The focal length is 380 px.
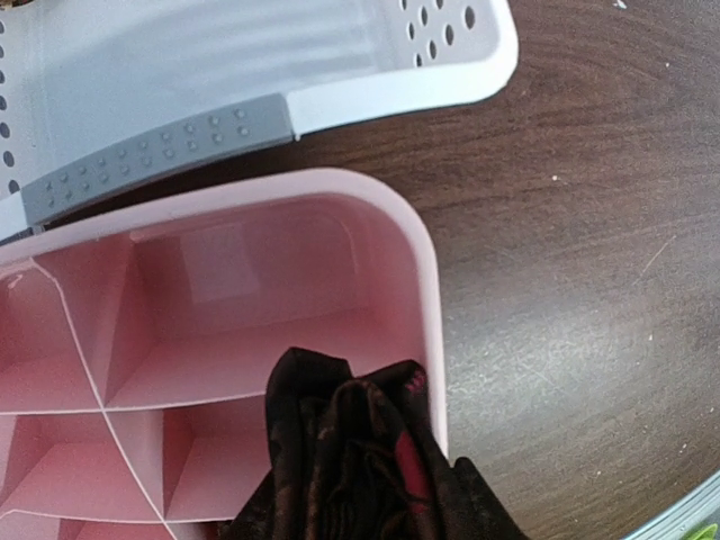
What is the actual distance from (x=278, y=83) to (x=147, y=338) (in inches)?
5.18

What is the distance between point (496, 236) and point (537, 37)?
4.59 inches

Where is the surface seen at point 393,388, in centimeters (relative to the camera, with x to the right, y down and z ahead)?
(0.6, 2.7, 9.2)

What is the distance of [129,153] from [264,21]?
0.363 ft

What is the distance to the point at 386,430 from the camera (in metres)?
0.079

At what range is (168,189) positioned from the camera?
0.158m

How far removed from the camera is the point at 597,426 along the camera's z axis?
241 millimetres

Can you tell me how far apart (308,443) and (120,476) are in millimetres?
152

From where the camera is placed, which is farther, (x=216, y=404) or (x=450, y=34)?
(x=216, y=404)

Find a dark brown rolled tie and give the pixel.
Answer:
(351, 450)

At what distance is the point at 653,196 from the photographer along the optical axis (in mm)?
201

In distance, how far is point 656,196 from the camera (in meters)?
0.201

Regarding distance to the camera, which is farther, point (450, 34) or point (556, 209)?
point (556, 209)

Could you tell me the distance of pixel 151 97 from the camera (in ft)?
0.469

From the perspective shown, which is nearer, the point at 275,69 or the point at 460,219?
the point at 275,69

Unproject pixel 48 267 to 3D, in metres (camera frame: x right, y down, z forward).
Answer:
(-0.099, -0.004, 0.089)

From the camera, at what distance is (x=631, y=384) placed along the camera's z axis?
0.780 feet

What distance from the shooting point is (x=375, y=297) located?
16.6 cm
